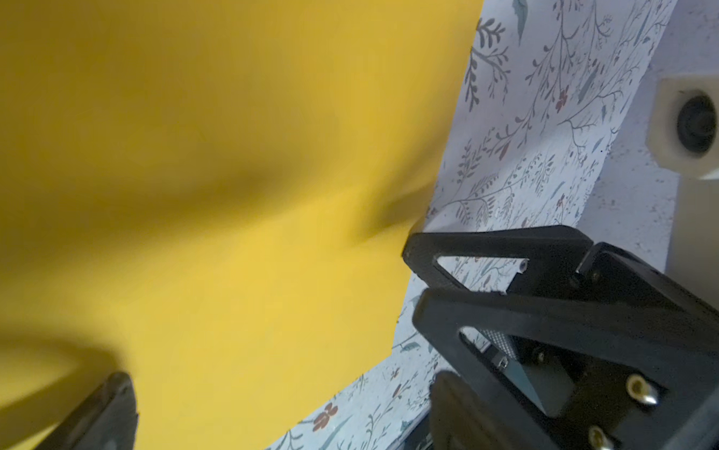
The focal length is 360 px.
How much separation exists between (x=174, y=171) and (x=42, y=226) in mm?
28

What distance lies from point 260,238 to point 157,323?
1.42 inches

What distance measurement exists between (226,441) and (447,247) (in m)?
0.12

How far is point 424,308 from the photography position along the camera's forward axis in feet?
0.47

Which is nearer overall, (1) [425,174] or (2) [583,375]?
(2) [583,375]

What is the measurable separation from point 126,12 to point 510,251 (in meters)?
0.18

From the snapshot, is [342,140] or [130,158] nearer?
[130,158]

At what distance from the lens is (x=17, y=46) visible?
47 mm

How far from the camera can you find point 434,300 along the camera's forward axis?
0.14 metres

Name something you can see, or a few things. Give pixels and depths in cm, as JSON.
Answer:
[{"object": "paper", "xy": [136, 90], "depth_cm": 6.4}]

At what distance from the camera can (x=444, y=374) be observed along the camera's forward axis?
9.8cm

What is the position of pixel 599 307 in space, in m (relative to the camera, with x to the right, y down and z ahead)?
(0.076, 0.024, 0.139)

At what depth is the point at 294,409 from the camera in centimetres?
17.7

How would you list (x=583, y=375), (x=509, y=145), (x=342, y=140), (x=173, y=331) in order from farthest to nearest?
1. (x=509, y=145)
2. (x=583, y=375)
3. (x=342, y=140)
4. (x=173, y=331)

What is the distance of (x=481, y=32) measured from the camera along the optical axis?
0.16 m

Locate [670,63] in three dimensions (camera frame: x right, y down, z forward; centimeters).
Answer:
(36.0, -18.4, 49.6)

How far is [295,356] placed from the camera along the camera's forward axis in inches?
6.13

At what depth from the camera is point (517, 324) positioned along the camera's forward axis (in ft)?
0.45
